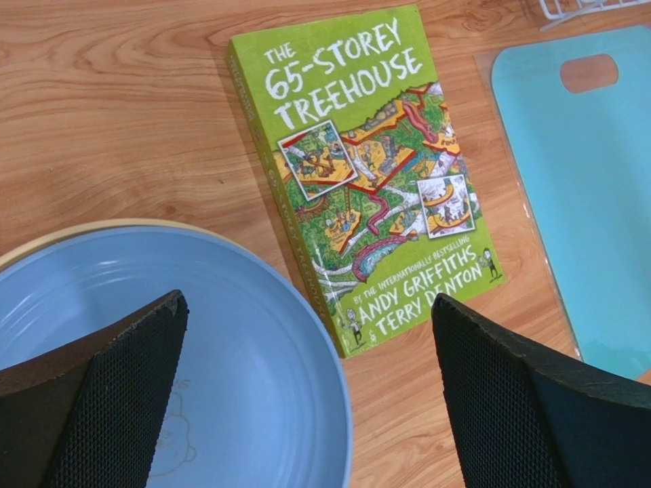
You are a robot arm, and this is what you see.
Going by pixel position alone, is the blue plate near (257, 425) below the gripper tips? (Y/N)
Y
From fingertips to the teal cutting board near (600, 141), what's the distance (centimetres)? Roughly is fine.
38 cm
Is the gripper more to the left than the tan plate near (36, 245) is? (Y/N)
N
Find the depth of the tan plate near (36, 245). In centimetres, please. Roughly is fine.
20 cm
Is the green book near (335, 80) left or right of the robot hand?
Right
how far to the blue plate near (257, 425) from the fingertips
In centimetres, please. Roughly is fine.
12 cm
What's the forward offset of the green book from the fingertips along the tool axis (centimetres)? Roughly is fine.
17 cm
